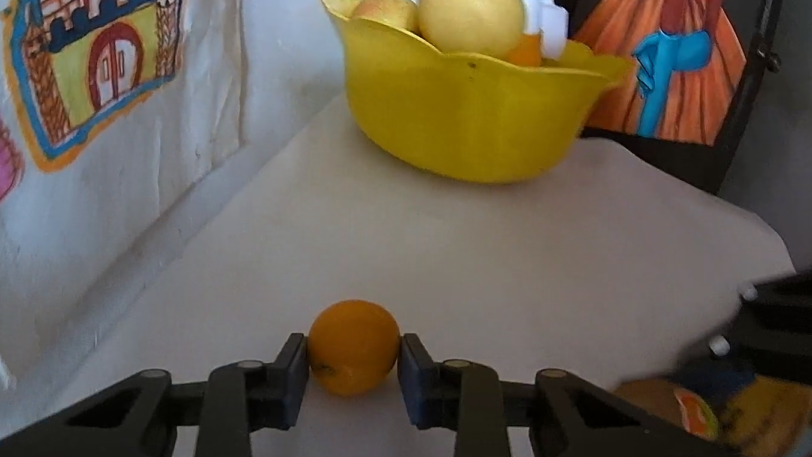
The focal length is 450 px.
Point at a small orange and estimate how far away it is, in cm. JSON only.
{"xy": [353, 340], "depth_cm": 14.4}
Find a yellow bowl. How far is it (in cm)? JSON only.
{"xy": [473, 118], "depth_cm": 22.9}
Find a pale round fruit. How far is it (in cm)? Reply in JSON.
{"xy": [469, 7], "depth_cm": 18.0}
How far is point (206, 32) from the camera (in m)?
0.172
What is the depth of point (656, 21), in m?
0.570
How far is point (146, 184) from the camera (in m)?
0.163
